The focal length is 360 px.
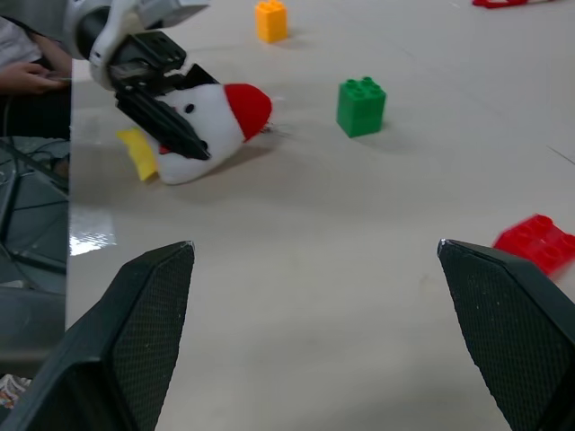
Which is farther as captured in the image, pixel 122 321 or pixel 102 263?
pixel 102 263

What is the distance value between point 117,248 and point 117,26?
156 millimetres

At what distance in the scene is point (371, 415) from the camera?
13.6 centimetres

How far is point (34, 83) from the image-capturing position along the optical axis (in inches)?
35.39

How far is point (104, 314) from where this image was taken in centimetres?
6.2

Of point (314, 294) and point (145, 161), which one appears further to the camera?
point (145, 161)

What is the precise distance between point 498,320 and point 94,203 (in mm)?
273

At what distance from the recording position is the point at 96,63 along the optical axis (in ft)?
0.848

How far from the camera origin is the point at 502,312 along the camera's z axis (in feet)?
0.238

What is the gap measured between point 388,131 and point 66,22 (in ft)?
0.894

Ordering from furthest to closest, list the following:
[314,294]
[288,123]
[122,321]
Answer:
[288,123] → [314,294] → [122,321]

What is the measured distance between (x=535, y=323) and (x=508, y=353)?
0.44 inches

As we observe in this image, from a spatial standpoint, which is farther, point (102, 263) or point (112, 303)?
point (102, 263)

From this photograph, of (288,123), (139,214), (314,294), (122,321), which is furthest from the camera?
(288,123)

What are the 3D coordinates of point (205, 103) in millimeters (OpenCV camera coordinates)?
(-58, -84, 266)

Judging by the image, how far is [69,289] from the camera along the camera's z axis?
0.719 feet

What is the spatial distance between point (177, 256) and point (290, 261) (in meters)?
0.140

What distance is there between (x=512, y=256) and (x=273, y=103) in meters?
0.302

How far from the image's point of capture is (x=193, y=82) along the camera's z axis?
11.46 inches

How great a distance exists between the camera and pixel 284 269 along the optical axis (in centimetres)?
21.8

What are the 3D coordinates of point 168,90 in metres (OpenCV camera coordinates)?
(-0.092, -0.100, 0.282)

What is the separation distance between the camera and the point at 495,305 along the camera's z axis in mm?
75

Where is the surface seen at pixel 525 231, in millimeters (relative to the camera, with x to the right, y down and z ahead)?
(133, 9, 193)
